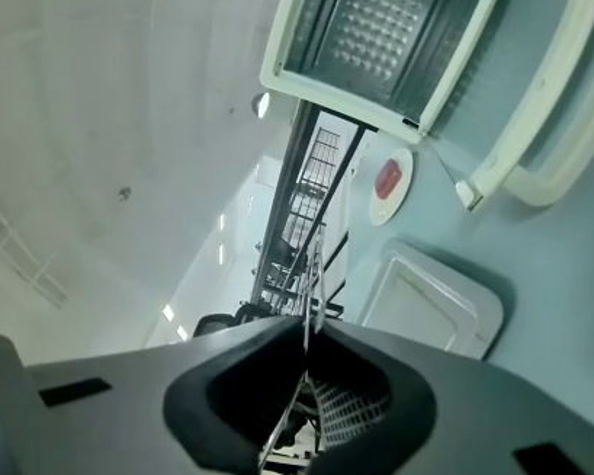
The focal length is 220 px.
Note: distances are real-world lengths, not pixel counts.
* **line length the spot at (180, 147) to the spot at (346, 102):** 403.8 cm
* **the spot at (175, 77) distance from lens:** 263.9 cm
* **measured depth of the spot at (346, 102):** 25.4 cm
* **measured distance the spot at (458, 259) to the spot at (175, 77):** 401.7 cm
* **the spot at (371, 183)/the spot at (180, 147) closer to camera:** the spot at (371, 183)
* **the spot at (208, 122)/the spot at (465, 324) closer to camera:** the spot at (465, 324)
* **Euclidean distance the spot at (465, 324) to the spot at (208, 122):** 463.4 cm
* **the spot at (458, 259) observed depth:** 17.8 cm
